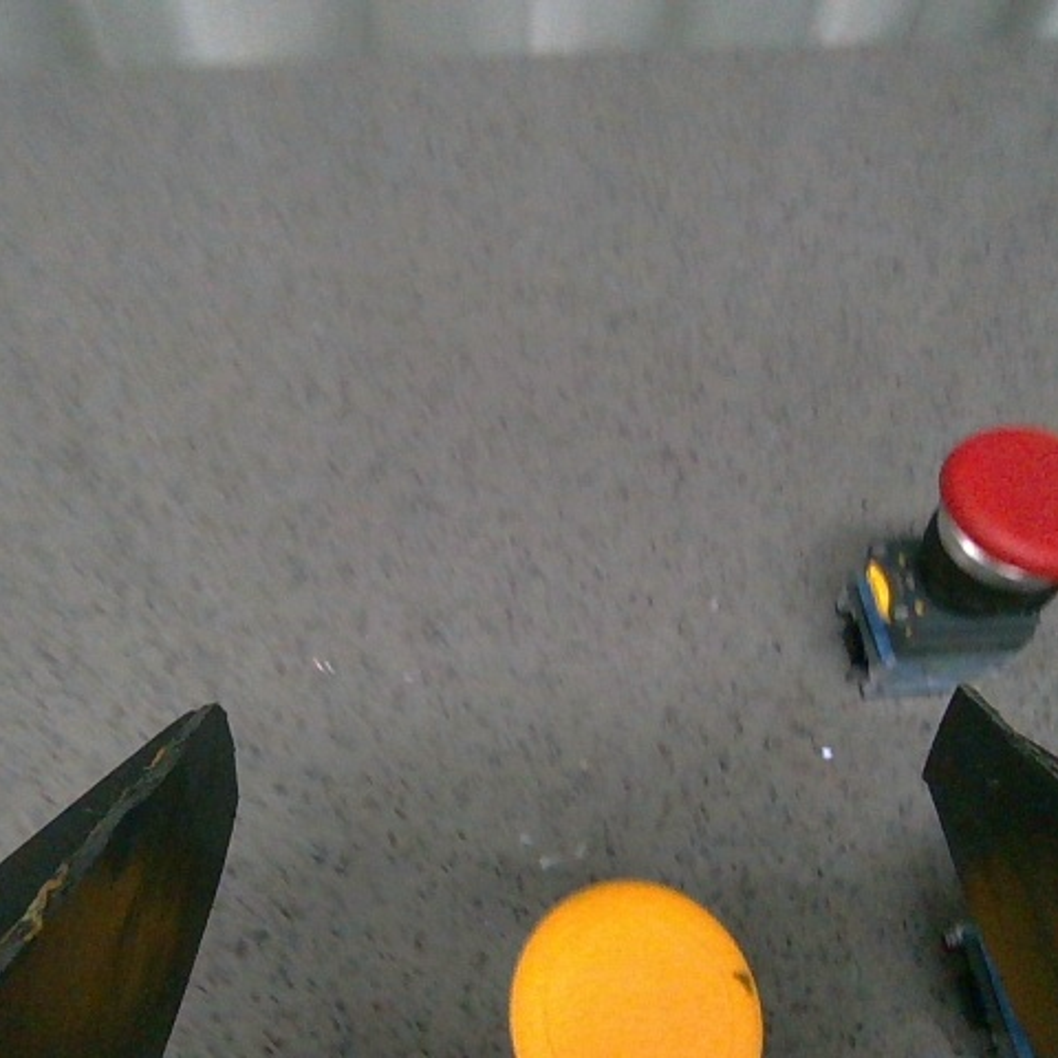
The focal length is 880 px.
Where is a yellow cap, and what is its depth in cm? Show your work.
Pixel: (629, 970)
Endpoints: (516, 969), (748, 969)
Size in the image = 748 − 516 = 232 px
Physical size ≈ 3.6 cm
Depth = focal length × physical size ÷ size in the image = 880 × 3.6 ÷ 232 = 13.7 cm
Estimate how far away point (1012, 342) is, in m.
0.320
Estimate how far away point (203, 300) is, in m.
0.336
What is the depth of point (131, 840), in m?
0.076
